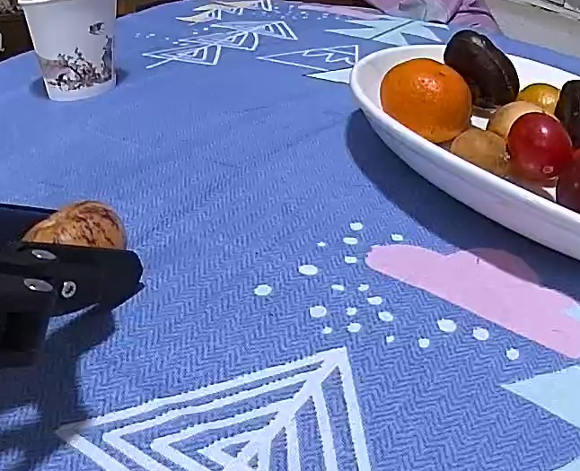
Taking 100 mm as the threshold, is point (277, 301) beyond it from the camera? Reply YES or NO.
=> YES.
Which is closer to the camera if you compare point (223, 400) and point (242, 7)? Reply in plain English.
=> Measured from the camera, the closer of point (223, 400) and point (242, 7) is point (223, 400).
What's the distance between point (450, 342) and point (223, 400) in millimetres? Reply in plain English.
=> Point (450, 342) and point (223, 400) sit about 78 mm from each other.
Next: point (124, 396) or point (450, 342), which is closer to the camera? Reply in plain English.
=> Between point (450, 342) and point (124, 396), the nearer to the camera turns out to be point (124, 396).
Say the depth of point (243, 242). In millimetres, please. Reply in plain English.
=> Along the camera's viewing axis, point (243, 242) is 221 mm out.
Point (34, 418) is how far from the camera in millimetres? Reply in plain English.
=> Point (34, 418) has a depth from the camera of 144 mm.
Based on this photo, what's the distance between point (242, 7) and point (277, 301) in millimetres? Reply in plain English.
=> distance from point (242, 7) to point (277, 301) is roughly 552 mm
